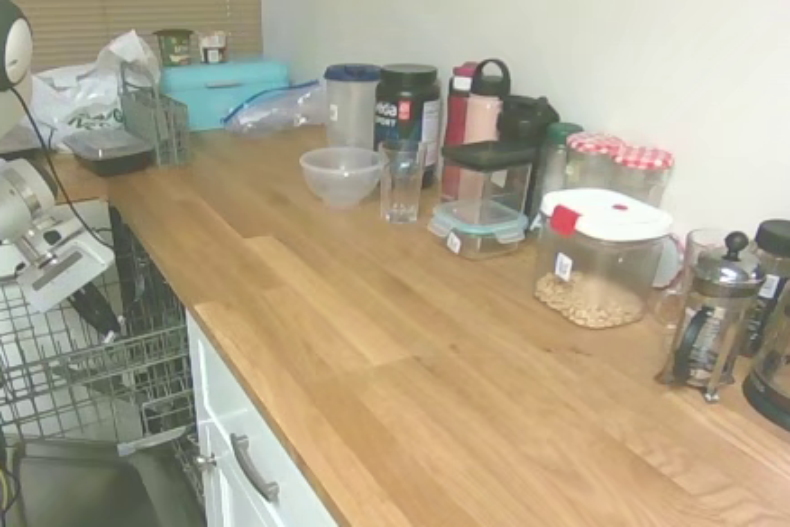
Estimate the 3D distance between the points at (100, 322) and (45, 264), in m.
0.137
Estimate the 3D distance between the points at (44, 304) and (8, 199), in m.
0.245
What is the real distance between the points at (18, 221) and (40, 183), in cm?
6.9
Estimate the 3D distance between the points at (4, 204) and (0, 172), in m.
0.057
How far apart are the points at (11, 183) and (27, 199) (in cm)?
3.3
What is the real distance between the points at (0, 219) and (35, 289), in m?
0.207
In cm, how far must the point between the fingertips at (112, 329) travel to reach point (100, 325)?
2.3
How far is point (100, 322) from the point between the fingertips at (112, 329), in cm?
2.6
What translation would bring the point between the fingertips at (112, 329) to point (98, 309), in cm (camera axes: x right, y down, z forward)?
-1.8, -3.5, -2.8
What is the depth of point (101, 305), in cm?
125.5
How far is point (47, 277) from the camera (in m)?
1.241
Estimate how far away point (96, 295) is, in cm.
125.1
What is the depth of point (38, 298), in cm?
126.7
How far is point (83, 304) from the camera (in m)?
1.251
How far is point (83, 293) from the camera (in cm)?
123.9
